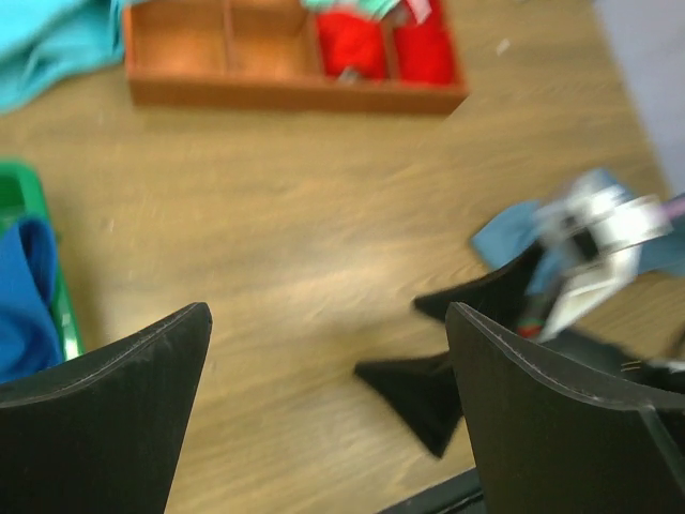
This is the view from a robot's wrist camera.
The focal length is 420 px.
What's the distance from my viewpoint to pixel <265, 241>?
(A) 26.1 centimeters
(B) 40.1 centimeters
(B)
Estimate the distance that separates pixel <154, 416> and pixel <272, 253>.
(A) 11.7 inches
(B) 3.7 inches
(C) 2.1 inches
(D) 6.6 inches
(A)
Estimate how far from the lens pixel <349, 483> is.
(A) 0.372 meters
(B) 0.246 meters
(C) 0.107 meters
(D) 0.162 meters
(A)
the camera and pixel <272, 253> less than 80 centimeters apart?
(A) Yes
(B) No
(A)
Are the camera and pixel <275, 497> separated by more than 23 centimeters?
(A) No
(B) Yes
(B)
